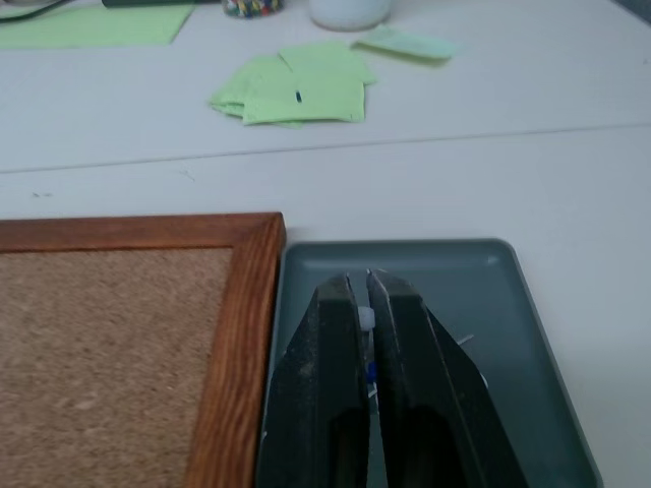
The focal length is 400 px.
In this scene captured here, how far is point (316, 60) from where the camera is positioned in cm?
31.6

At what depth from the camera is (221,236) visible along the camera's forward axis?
6.87 inches

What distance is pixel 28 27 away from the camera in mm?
396

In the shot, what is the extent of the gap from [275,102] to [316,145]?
0.058m

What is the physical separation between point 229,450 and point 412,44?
1.074ft

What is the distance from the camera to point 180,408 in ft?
0.418

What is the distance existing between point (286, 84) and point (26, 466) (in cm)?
25.7

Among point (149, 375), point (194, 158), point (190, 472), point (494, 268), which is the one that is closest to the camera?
point (190, 472)

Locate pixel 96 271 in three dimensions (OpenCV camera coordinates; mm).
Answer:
(-93, 11, 165)

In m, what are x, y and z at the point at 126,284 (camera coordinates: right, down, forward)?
(-0.078, 0.016, 0.161)

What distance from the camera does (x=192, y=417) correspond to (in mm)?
126

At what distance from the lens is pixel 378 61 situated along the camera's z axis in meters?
0.313

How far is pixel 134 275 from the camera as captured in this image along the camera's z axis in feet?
0.537

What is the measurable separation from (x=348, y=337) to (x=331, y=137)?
0.644ft

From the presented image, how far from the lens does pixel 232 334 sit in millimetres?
142

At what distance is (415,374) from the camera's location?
0.200 ft

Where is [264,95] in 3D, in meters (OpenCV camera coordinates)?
(-0.038, -0.105, 0.280)

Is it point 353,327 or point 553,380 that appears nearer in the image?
point 353,327

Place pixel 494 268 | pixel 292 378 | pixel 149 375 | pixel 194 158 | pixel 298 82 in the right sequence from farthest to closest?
pixel 298 82, pixel 194 158, pixel 494 268, pixel 149 375, pixel 292 378

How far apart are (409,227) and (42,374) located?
0.158 m

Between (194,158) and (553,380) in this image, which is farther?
(194,158)

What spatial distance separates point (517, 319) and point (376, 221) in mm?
75

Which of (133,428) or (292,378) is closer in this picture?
(292,378)
